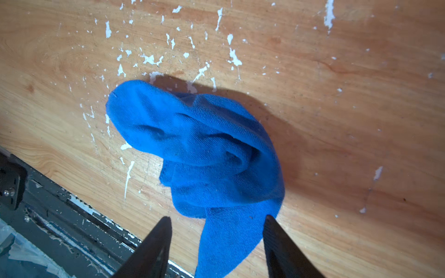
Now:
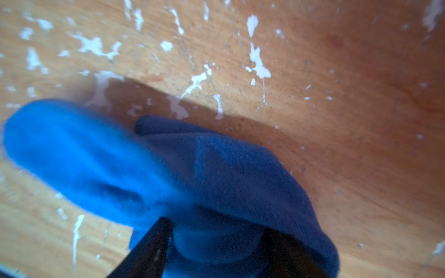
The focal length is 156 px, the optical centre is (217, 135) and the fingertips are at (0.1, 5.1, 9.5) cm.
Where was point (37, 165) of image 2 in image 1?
[120, 116]
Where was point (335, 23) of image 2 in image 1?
[274, 31]
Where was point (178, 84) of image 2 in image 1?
[191, 74]
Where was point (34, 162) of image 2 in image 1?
[119, 114]
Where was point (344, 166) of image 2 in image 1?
[293, 114]
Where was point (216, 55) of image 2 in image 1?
[212, 56]
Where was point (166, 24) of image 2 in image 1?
[186, 44]
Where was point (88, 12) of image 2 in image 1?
[149, 44]
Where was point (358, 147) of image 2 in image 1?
[300, 101]
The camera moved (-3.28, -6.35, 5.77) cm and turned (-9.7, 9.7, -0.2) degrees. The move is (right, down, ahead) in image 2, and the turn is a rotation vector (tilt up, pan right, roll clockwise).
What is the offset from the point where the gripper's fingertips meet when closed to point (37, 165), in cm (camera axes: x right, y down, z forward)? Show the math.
Match in image 1: (120, 116)
Lens distortion: small
With the camera's turn undone = (120, 116) rotated by (9.7, -9.7, 0.2) degrees = (74, 83)
Shift in y = 83 - 165 = -82 px
Pixels from centre = 83 - 135 = -52 px
Depth = (focal length * move down - pixels from centre * move ahead) / shift = (156 * (-6.35) - (-52) * 5.77) / (-82) = (-990.6 - (-300.04)) / (-82) = -690.56 / (-82) = 8.4 cm
Right of the camera = (x - centre x) * depth / focal length = (37 - 217) * 8.4 / 156 = -9.7 cm
Down from the camera = (y - centre y) * depth / focal length = (165 - 135) * 8.4 / 156 = 1.6 cm
Offset = (right, down, depth) - fingertips = (-9.7, 1.6, 8.4) - (0.1, 5.1, 9.5) = (-9.8, -3.5, -1.1) cm
Between the fingers? no
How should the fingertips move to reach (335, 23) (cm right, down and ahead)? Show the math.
Match in image 1: (274, 31)
Lens distortion: small
With the camera's turn undone = (274, 31) rotated by (9.7, -9.7, 0.2) degrees = (252, -5)
Shift in x = 252 - 335 = -83 px
Pixels from centre = 252 - 217 = 35 px
Depth = (focal length * move right - pixels from centre * move ahead) / shift = (156 * (-3.28) - 35 * 5.77) / (-83) = (-511.68 - 201.95) / (-83) = -713.63 / (-83) = 8.6 cm
Right of the camera ≈ 6.5 cm
Down from the camera ≈ -5.8 cm
Offset = (right, down, depth) - fingertips = (6.5, -5.8, 8.6) - (0.1, 5.1, 9.5) = (6.4, -10.9, -0.9) cm
Between the fingers? no
